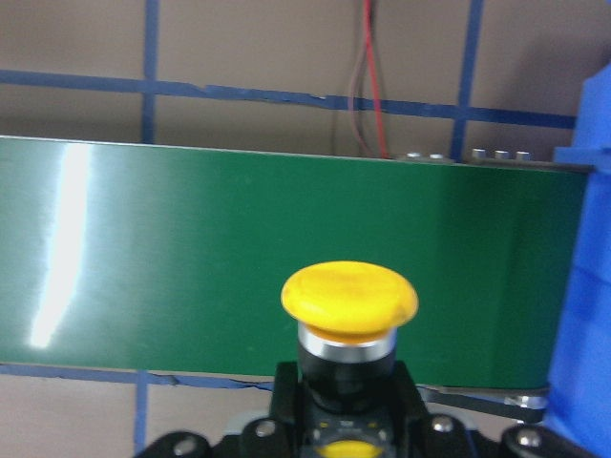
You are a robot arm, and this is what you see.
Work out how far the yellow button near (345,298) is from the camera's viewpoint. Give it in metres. 0.136 metres from the camera.
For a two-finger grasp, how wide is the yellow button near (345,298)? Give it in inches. Looks like 1.7 inches.
